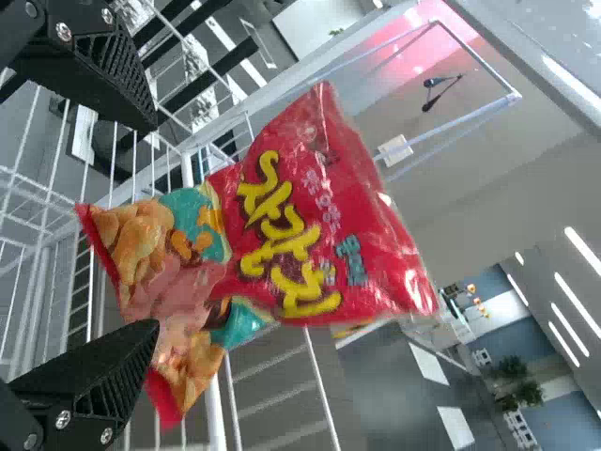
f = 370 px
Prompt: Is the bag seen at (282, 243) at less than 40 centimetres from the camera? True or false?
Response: true

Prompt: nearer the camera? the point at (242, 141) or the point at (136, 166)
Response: the point at (136, 166)

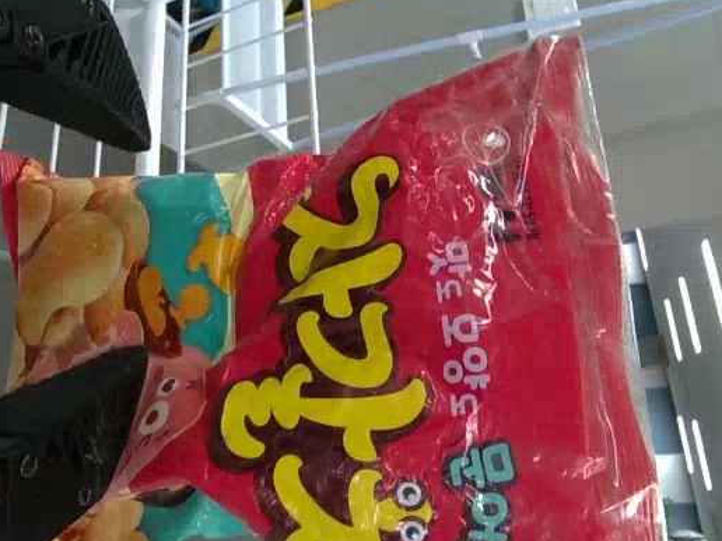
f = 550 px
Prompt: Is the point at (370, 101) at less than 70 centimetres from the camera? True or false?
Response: false

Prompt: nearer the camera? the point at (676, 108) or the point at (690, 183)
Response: the point at (676, 108)

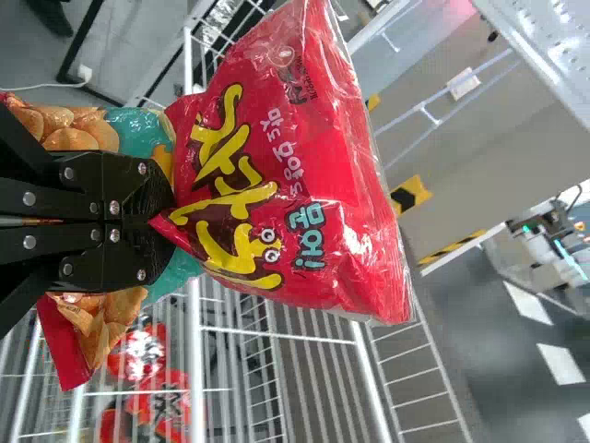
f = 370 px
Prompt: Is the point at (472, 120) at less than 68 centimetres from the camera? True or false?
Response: false

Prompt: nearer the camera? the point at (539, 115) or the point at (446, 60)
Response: the point at (539, 115)

